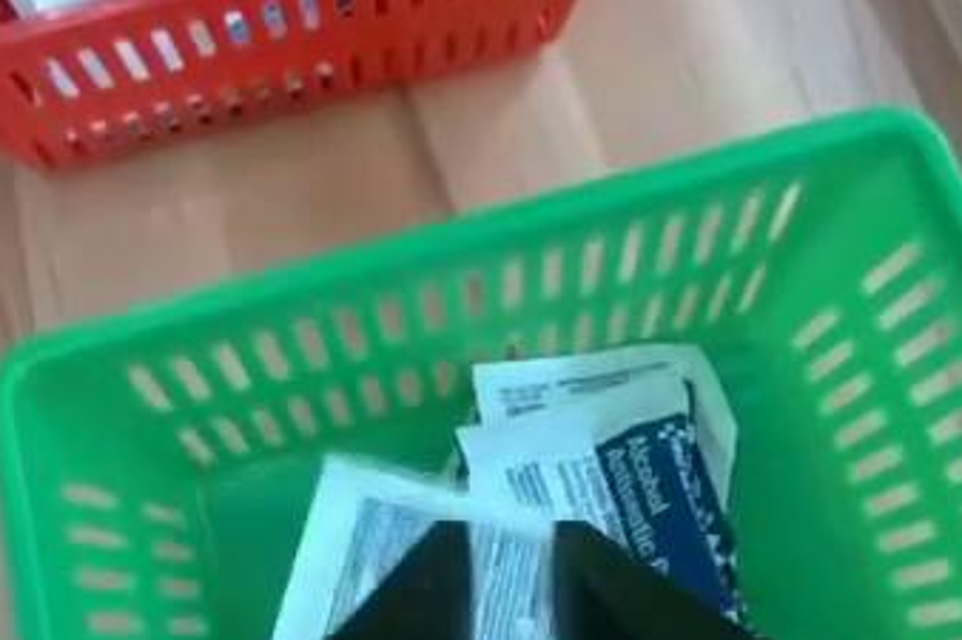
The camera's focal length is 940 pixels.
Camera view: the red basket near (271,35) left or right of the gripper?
left
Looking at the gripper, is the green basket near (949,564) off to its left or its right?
right
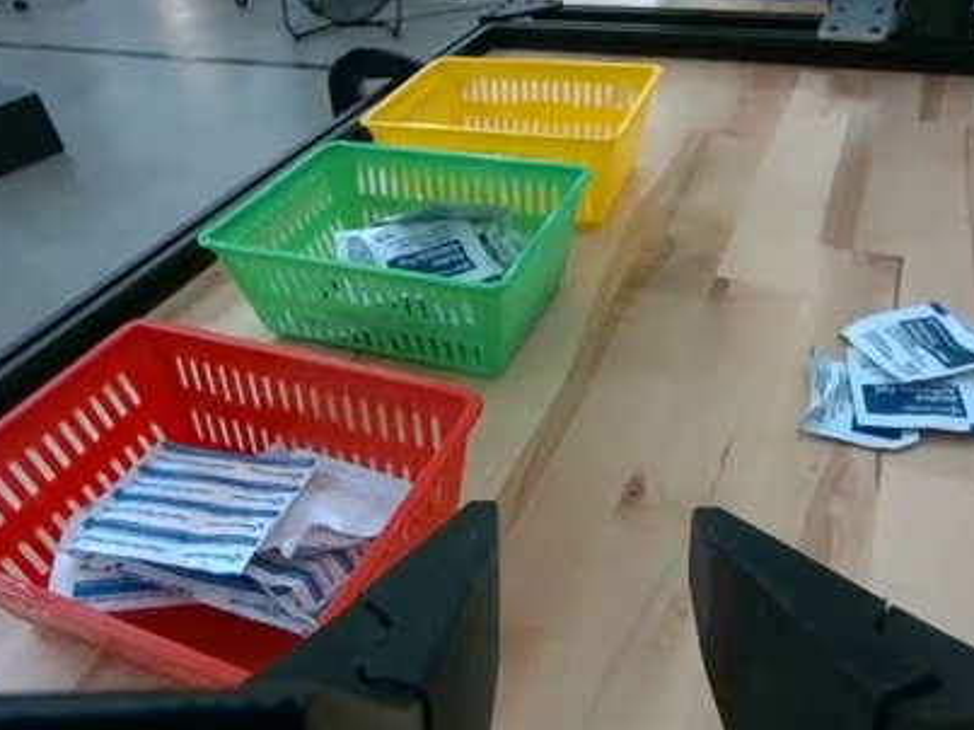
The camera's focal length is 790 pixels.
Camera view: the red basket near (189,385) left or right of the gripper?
left
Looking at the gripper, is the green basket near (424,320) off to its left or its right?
left
